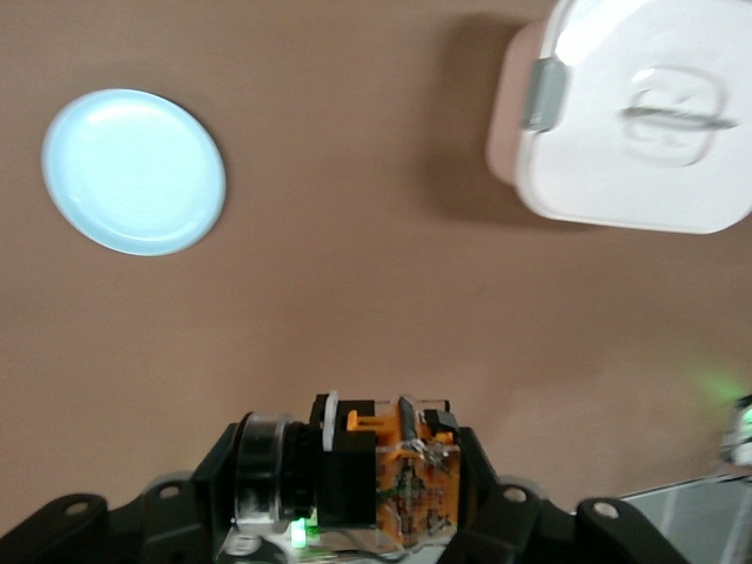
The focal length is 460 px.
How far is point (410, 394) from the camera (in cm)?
72.8
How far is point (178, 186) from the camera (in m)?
0.542
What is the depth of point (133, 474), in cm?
67.6
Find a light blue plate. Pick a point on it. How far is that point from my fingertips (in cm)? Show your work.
Where the fingertips would meet: pixel (351, 459), depth ≈ 16.4 cm
Light blue plate: pixel (134, 170), depth ≈ 52.7 cm
Ahead = object depth − fingertip depth = 52.7 − 16.4 = 36.3 cm
Right of the fingertips ≈ -27.5 cm
Down from the fingertips ≈ -19.7 cm
Distance = √(ahead² + right² + down²) = √(36.3² + (-27.5)² + (-19.7)²) = 49.6 cm
